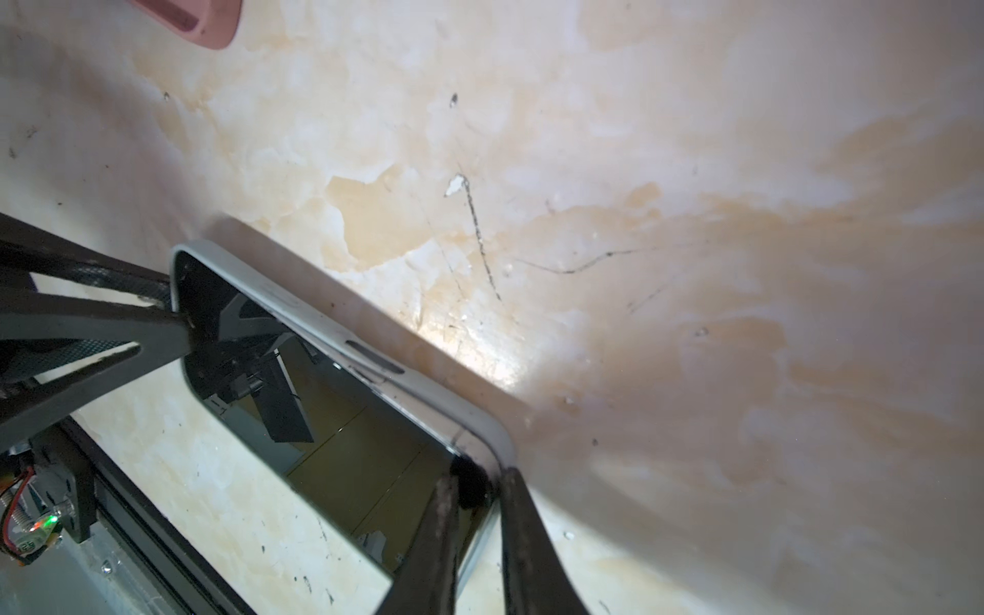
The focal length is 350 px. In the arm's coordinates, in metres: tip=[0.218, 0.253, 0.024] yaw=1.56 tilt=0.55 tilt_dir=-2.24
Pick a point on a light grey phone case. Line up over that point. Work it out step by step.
Light grey phone case: at (372, 368)
Spot straight below the gripper: (474, 486)
Error right in the picture ≈ -0.035 m
Error up in the picture ≈ 0.027 m
Picture right, in the arm's axes = (cos(yaw), sin(yaw)) = (cos(1.56), sin(1.56)) = (0.011, 1.000)
Picture up, in the arm's axes = (-sin(yaw), cos(yaw)) = (-1.000, 0.011)
Move = error right × picture right + error up × picture up = -0.035 × (0.011, 1.000) + 0.027 × (-1.000, 0.011) = (-0.027, -0.035) m
Goal = tip + move = (0.218, 0.253) + (-0.027, -0.035) = (0.191, 0.218) m
Length of the move = √((-0.027)² + (-0.035)²) = 0.044 m
Lined up before moving (within 0.02 m)? 0.044 ≥ 0.02, so no
